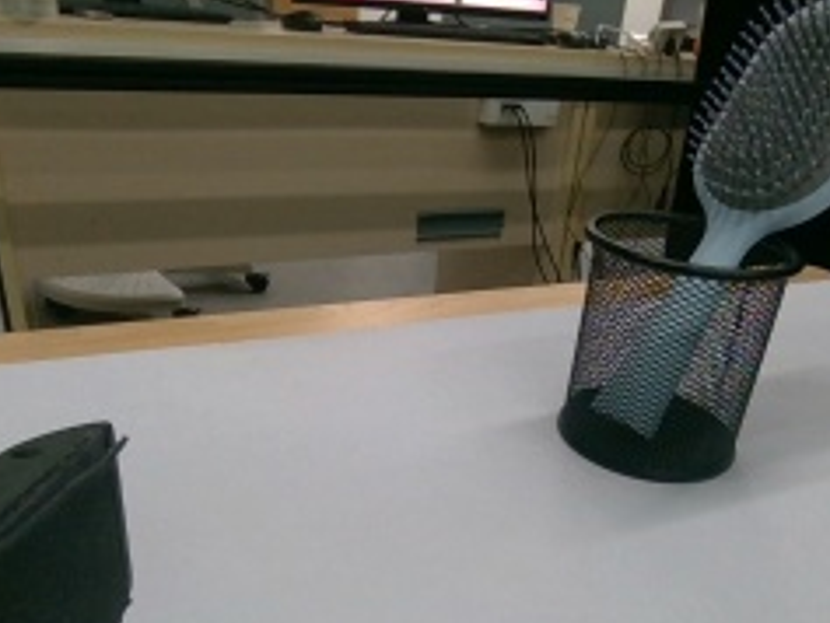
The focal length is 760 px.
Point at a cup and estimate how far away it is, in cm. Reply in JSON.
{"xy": [677, 316], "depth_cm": 29.9}
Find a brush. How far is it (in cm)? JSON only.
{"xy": [821, 64], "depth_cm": 32.4}
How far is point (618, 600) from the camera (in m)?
0.264
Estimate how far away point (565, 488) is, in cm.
32.4
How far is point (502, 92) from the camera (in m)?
1.243
